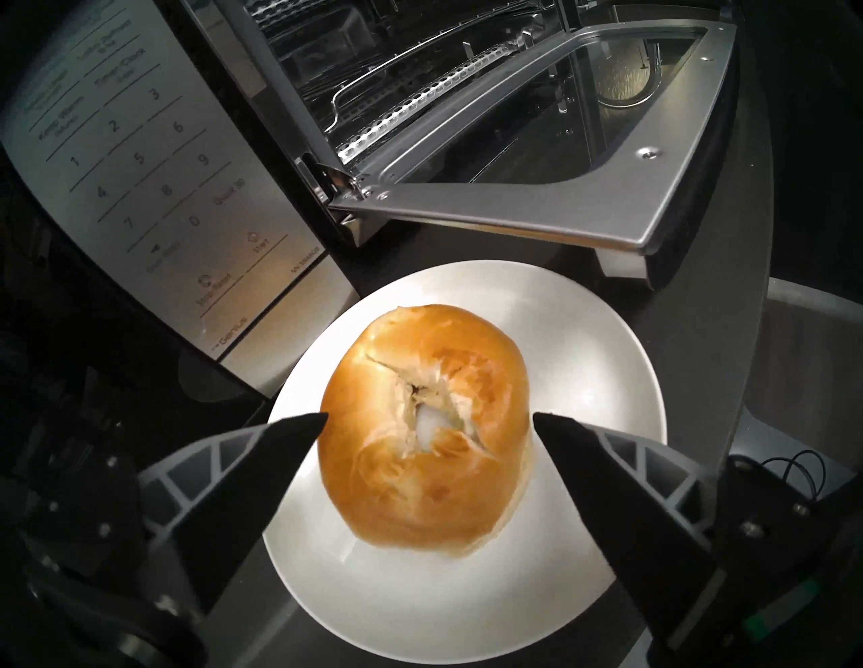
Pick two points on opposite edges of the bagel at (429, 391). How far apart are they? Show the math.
Real span ≈ 9.7 cm
Edge pixels: (416, 548), (437, 304)
Span in the image = √((437 − 416)² + (548 − 304)²) = 245 px
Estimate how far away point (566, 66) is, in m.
0.315
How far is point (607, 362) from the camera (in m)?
0.136
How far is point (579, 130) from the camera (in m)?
0.286
